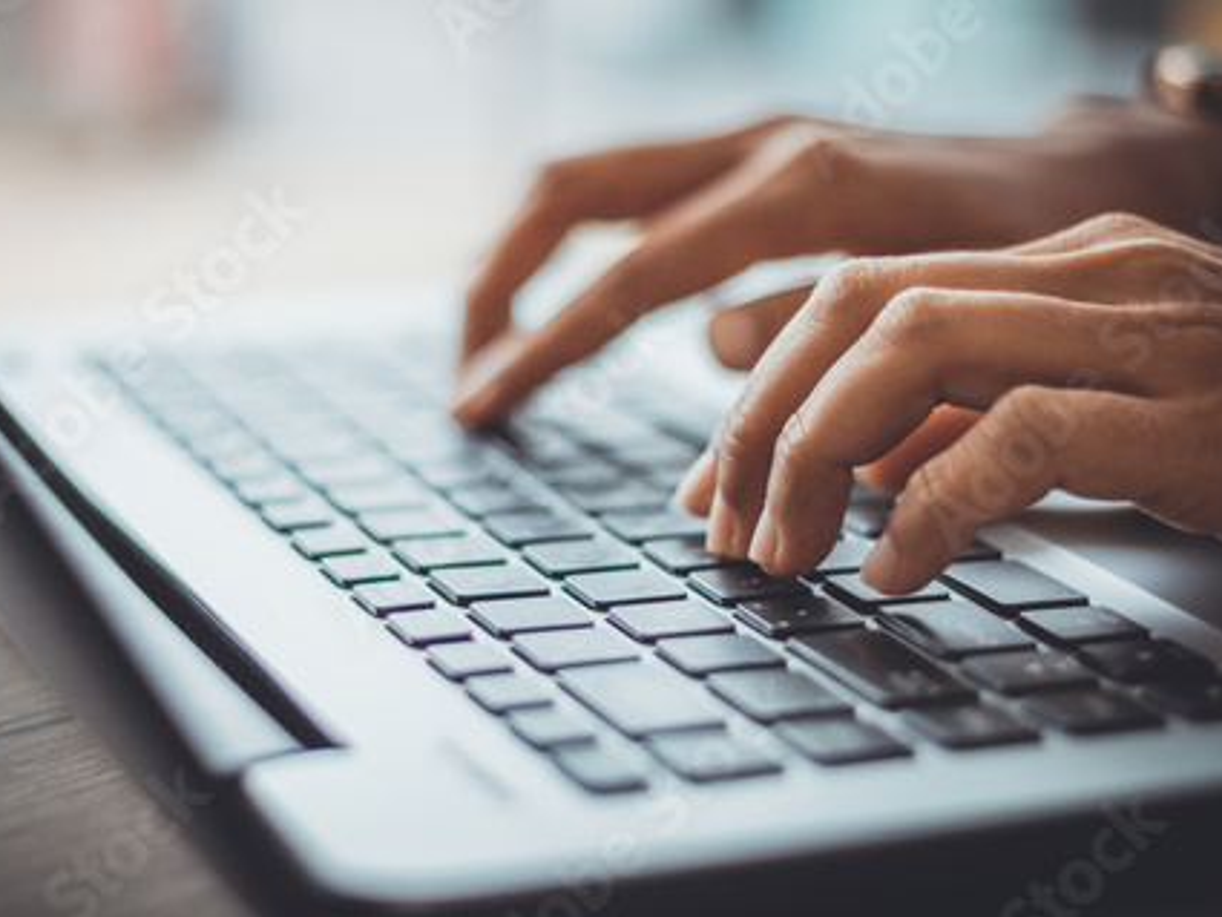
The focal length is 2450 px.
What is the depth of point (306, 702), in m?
0.294
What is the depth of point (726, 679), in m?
0.299
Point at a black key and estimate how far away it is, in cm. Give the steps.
Location: (881, 668)
Edges: (795, 642), (973, 697)
Size in the image = sqrt((973 - 795)^2 + (697 - 642)^2) = 186 px
Physical size: about 2.3 cm
Distance from the camera = focal length * physical size / size in the image = 2450 * 2.3 / 186 = 30.3 cm
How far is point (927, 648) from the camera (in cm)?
31.2
